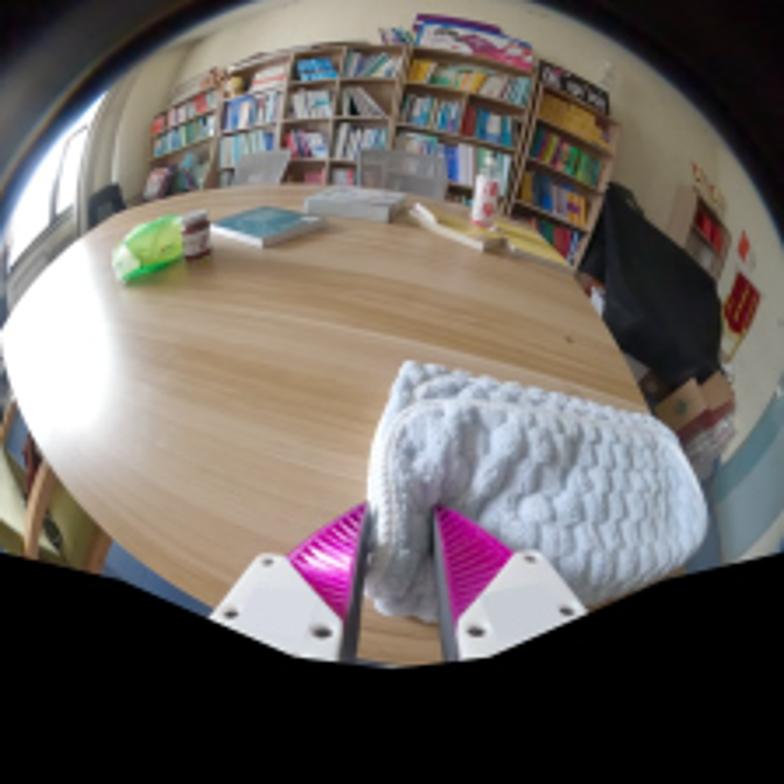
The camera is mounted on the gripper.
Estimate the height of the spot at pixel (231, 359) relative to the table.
roughly 0.0 centimetres
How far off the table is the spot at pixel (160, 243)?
roughly 5.0 centimetres
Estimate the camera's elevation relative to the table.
roughly 20.0 centimetres
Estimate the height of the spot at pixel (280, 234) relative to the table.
roughly 1.6 centimetres
